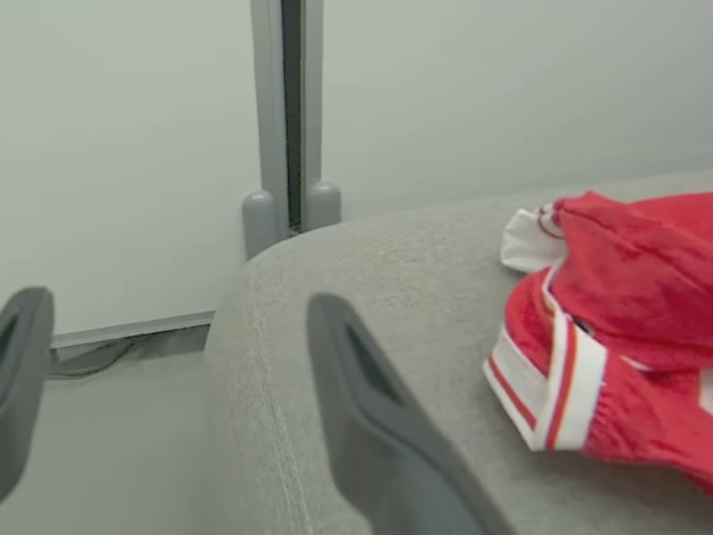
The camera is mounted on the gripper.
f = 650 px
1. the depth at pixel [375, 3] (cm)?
69.2 cm from the camera.
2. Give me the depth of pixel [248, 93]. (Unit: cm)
Approximately 70.0 cm.
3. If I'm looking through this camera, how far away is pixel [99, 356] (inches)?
33.8 in or so.
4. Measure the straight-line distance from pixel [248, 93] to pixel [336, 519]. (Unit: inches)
About 20.8 in.
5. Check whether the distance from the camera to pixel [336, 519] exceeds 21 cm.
yes
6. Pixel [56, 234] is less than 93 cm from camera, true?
yes
